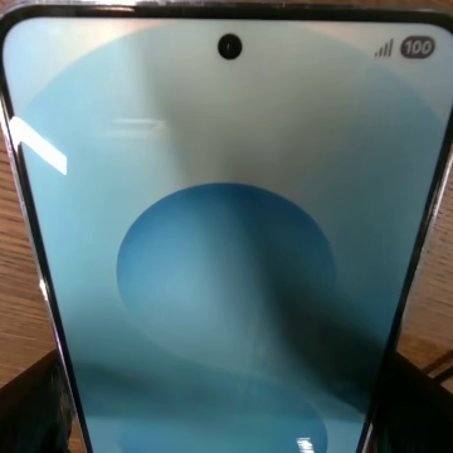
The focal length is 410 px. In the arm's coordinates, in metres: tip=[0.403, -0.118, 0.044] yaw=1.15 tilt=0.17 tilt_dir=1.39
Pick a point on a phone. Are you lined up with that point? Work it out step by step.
Phone: pixel (232, 131)
Going straight down, the gripper lands at: (224, 372)
Error right in the image ≈ -0.001 m
Error up in the image ≈ 0.058 m
Image right, in the arm's axes = (cos(yaw), sin(yaw)) = (cos(1.15), sin(1.15)) = (0.408, 0.913)
Image up, in the arm's axes = (-sin(yaw), cos(yaw)) = (-0.913, 0.408)
Move = error right × image right + error up × image up = -0.001 × (0.408, 0.913) + 0.058 × (-0.913, 0.408) = (-0.053, 0.023) m
Goal = tip + move = (0.403, -0.118) + (-0.053, 0.023) = (0.350, -0.095) m
Length of the move = √((-0.053)² + 0.023²) = 0.058 m
Lined up (within 0.02 m)? 0.058 ≥ 0.02, so no
